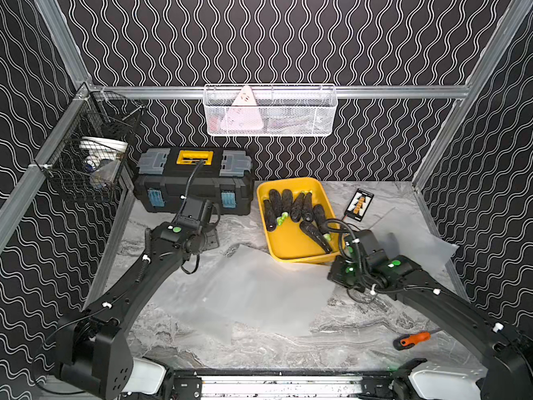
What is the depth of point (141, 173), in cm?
101.1
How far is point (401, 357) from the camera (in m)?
0.82
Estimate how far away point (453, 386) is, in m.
0.54
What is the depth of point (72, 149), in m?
0.90
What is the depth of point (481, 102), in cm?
92.4
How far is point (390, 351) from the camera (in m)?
0.83
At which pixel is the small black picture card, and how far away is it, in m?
(359, 205), 1.132 m
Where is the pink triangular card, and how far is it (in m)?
(244, 114), 0.880 m
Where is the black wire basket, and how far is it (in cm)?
(86, 165), 86.1 cm
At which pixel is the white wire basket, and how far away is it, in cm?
(243, 109), 93.7 cm
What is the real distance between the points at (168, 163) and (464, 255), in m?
1.03
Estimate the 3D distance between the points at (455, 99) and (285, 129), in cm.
57.4
